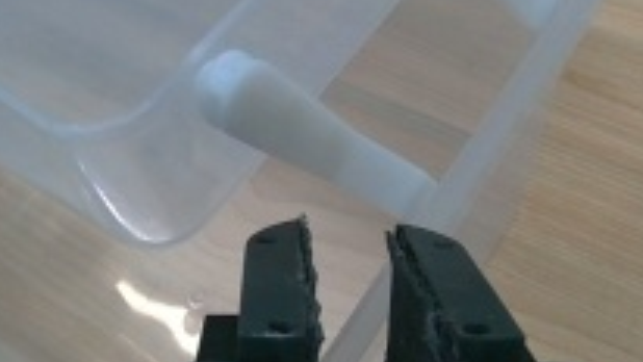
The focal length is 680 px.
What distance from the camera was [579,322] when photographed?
0.21 m

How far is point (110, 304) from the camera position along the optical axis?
228mm

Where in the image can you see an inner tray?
[95, 17]

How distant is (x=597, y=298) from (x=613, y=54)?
111mm

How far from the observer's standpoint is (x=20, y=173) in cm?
25.9

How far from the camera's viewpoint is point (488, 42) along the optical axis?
11.37 inches

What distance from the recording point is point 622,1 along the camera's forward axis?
0.971ft

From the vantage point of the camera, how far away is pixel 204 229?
241 mm

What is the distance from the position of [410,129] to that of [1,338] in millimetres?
165

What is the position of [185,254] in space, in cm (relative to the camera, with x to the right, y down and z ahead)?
(-4.8, 2.6, 23.7)

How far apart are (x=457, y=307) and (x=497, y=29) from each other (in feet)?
0.76

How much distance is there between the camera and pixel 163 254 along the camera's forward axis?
0.24 m

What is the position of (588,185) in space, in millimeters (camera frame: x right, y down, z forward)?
(93, 2, 241)

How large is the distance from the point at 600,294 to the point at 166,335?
0.14 metres

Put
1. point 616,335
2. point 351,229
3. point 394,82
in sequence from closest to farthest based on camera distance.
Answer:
point 616,335, point 351,229, point 394,82

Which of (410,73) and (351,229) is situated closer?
(351,229)

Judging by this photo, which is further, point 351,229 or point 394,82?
point 394,82

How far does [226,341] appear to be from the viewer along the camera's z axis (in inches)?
3.34
